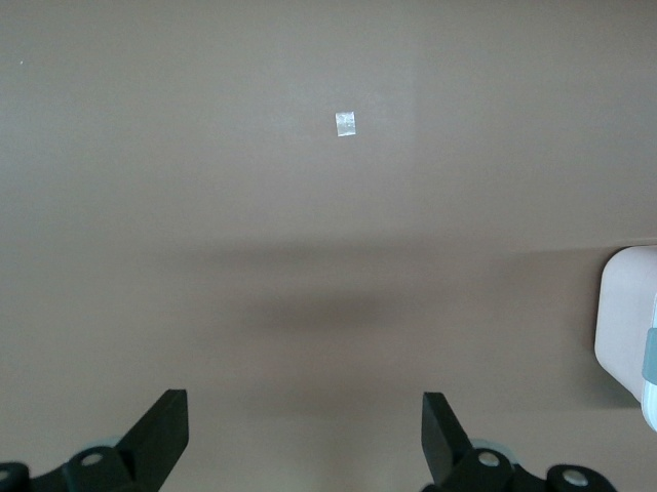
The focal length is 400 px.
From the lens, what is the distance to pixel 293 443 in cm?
62.0

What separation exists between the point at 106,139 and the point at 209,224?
0.17 metres

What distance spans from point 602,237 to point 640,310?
0.396 ft

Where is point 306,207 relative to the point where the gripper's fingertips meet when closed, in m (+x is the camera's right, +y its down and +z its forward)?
(-0.024, -0.120, 0.372)

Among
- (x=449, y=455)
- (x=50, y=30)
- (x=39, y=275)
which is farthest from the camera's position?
(x=39, y=275)

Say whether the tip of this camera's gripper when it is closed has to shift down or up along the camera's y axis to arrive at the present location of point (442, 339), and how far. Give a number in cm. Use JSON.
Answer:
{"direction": "down", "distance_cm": 6.9}

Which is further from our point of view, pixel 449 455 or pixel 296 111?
pixel 296 111

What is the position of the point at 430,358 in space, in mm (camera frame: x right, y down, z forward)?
(147, 161, 591)

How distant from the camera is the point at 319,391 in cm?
60.0

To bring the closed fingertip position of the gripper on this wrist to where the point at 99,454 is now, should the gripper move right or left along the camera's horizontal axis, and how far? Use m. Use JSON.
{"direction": "left", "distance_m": 0.051}

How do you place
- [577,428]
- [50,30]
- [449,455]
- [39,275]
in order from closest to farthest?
[449,455] → [50,30] → [39,275] → [577,428]

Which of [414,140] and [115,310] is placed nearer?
[414,140]

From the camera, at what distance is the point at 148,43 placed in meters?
0.48

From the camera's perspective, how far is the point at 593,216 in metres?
0.55

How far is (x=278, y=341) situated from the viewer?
0.58 metres

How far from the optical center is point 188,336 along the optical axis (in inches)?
22.64

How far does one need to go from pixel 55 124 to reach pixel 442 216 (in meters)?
0.52

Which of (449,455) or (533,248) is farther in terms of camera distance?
(533,248)

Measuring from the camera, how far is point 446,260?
0.56 m

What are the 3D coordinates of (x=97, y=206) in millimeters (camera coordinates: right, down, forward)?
(-314, -59, 529)

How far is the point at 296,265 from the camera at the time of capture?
55.4 cm

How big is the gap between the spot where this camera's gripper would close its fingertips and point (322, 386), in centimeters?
45.7

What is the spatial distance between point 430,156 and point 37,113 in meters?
0.51

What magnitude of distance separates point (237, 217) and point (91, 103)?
23.0cm

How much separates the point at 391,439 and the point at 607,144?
1.730 ft

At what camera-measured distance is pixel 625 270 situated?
1.712 feet

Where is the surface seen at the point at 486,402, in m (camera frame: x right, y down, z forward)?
(0.239, 0.235, 0.612)
